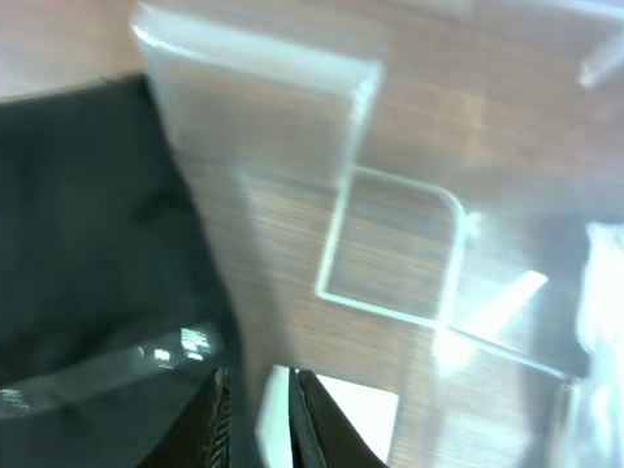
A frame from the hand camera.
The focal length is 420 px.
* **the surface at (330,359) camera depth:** 23.0 cm
